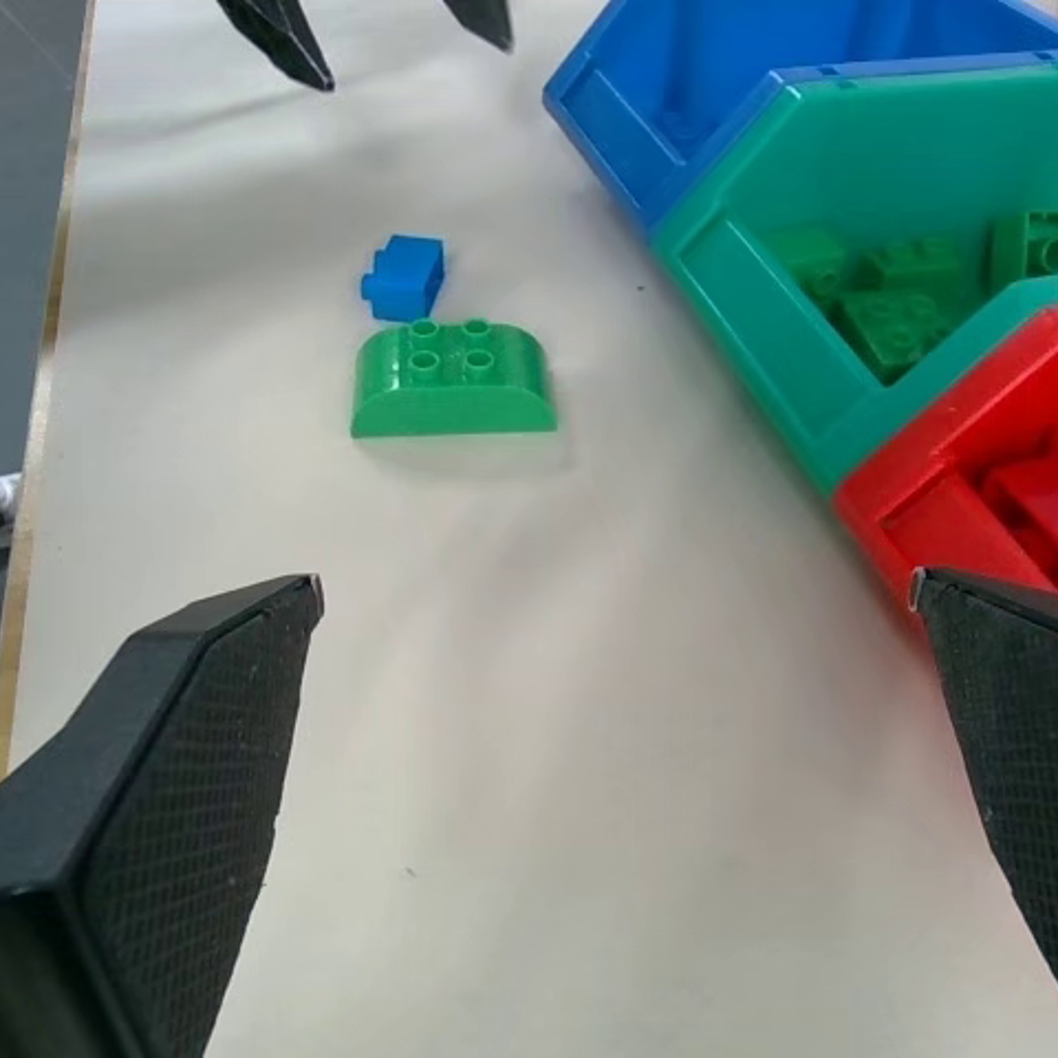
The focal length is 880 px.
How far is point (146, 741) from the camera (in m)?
0.06
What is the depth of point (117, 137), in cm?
36.5
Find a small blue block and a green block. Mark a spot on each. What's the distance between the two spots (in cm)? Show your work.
Small blue block: pixel (400, 287), depth ≈ 28.9 cm
Green block: pixel (428, 375), depth ≈ 25.2 cm
Difference across the image ≈ 3.9 cm
Depth difference = 28.9 − 25.2 = 3.7 cm
Total distance = √(difference across the image² + depth difference²) = √(3.9² + 3.7²) = 5.4 cm
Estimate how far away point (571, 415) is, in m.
0.27
